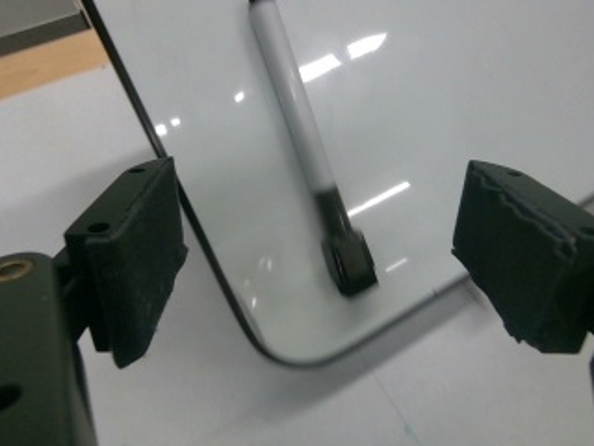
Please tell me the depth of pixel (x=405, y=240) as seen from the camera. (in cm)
roughly 17.7 cm
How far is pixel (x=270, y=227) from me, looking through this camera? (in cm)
roughly 15.8 cm
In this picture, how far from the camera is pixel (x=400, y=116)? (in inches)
roughly 6.8 in
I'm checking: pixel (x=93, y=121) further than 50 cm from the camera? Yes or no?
no
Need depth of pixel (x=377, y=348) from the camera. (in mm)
roughly 202 mm
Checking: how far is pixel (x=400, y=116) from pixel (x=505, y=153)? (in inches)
roughly 2.3 in
